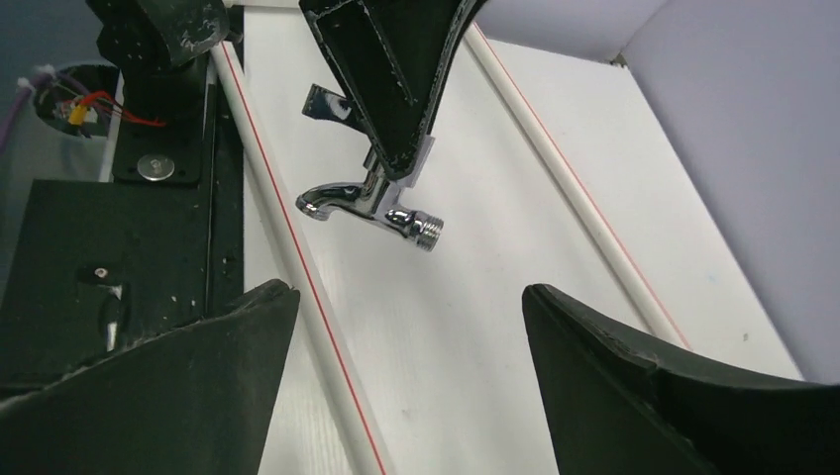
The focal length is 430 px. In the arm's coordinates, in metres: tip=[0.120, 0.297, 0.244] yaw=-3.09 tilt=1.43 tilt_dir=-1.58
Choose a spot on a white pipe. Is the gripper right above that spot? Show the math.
White pipe: pixel (351, 411)
Where the gripper would land: (310, 402)
Error right in the image ≈ 0.032 m
Error up in the image ≈ -0.006 m
Image right, in the arm's axes = (cos(yaw), sin(yaw)) = (cos(-3.09), sin(-3.09)) = (-0.999, -0.052)
Image up, in the arm's axes = (-sin(yaw), cos(yaw)) = (0.052, -0.999)
Move = error right × image right + error up × image up = 0.032 × (-0.999, -0.052) + (-0.006) × (0.052, -0.999) = (-0.032, 0.004) m
New position = tip + move = (0.120, 0.297) + (-0.032, 0.004) = (0.088, 0.301) m
Distance to move = √((-0.032)² + 0.004²) = 0.032 m
Lined up (within 0.02 m)? 0.032 ≥ 0.02, so no
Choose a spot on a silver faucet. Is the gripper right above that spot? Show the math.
Silver faucet: pixel (368, 200)
Where the gripper would land: (310, 402)
Error right in the image ≈ -0.007 m, after correcting for the viewing angle (in raw pixels, the point is right of the landing spot)
Error up in the image ≈ 0.065 m
Image right, in the arm's axes = (cos(yaw), sin(yaw)) = (cos(-3.09), sin(-3.09)) = (-0.999, -0.052)
Image up, in the arm's axes = (-sin(yaw), cos(yaw)) = (0.052, -0.999)
Move = error right × image right + error up × image up = -0.007 × (-0.999, -0.052) + 0.065 × (0.052, -0.999) = (0.010, -0.065) m
New position = tip + move = (0.120, 0.297) + (0.010, -0.065) = (0.130, 0.232) m
Distance to move = √(0.010² + (-0.065)²) = 0.066 m
Lined up (within 0.02 m)? 0.066 ≥ 0.02, so no
